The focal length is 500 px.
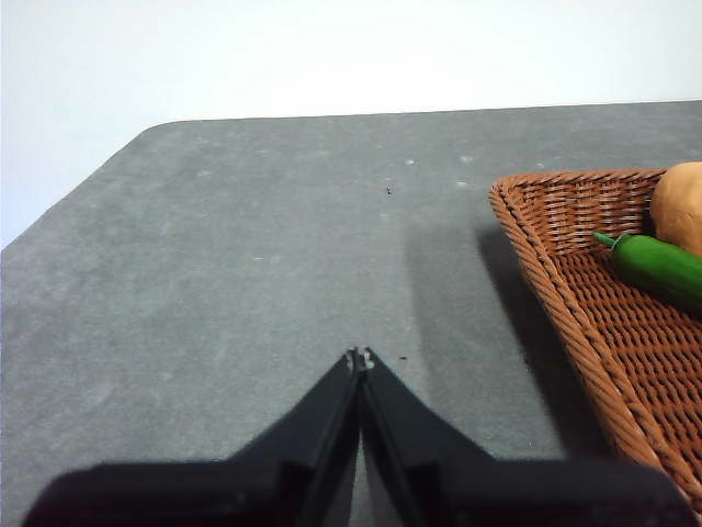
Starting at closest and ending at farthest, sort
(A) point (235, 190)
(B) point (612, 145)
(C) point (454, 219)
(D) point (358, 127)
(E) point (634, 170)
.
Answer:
(E) point (634, 170)
(C) point (454, 219)
(A) point (235, 190)
(B) point (612, 145)
(D) point (358, 127)

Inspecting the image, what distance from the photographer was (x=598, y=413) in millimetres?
198

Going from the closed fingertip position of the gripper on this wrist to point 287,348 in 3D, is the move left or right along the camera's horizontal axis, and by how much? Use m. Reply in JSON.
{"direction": "left", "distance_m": 0.045}

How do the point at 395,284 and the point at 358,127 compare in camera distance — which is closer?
the point at 395,284

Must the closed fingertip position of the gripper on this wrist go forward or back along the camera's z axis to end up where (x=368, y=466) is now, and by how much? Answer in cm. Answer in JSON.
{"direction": "back", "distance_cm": 1.8}

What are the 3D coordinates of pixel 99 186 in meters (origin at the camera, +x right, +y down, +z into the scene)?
(-0.284, -0.085, 0.546)

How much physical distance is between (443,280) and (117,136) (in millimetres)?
589

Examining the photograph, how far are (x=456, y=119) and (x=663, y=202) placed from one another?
0.403m

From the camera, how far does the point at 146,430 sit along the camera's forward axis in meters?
0.266

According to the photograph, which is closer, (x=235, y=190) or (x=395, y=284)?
(x=395, y=284)

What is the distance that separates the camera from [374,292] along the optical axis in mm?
363

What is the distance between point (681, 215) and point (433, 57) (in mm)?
462

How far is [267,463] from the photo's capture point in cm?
5.8

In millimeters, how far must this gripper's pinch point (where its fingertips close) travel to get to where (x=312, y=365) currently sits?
176

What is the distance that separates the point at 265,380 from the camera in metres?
0.294

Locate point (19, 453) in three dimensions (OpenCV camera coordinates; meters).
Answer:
(-0.175, 0.097, 0.256)

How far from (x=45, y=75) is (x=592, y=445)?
0.783 m

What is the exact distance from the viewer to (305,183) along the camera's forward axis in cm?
53.4

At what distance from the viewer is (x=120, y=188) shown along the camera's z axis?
54.1cm

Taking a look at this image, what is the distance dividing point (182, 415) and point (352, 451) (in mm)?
193

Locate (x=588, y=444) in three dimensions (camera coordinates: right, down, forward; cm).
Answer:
(11.4, 9.0, 24.9)

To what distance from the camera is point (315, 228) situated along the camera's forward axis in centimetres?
44.7

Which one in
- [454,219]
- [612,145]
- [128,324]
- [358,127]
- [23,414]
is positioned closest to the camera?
[23,414]

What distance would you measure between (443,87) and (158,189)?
41.8cm

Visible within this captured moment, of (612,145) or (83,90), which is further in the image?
(83,90)

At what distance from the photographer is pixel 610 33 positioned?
0.680 metres

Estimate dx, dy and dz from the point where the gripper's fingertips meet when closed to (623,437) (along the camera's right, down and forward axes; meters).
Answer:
(0.096, 0.036, 0.049)
